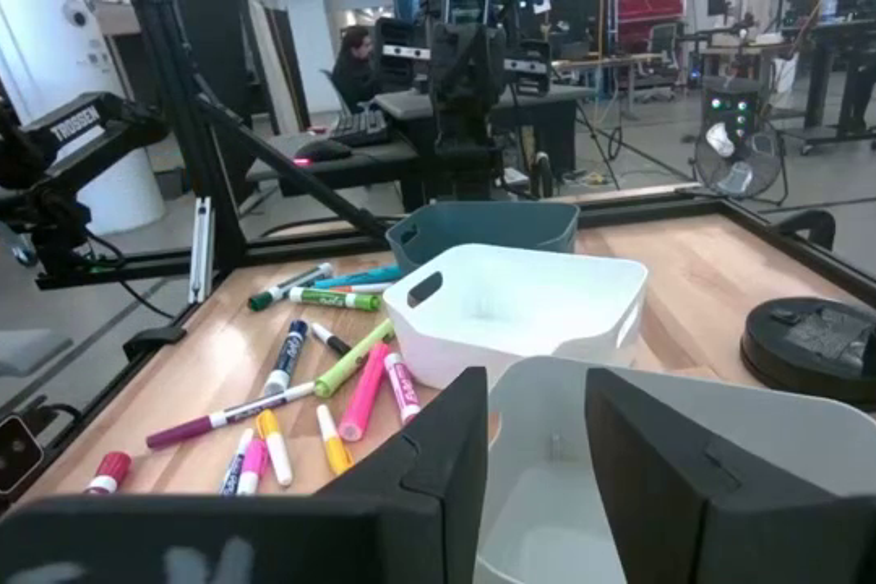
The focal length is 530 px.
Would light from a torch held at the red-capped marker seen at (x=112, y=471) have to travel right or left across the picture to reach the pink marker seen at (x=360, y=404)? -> Right.
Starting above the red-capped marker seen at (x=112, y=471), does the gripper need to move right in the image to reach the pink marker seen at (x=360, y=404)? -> Yes.
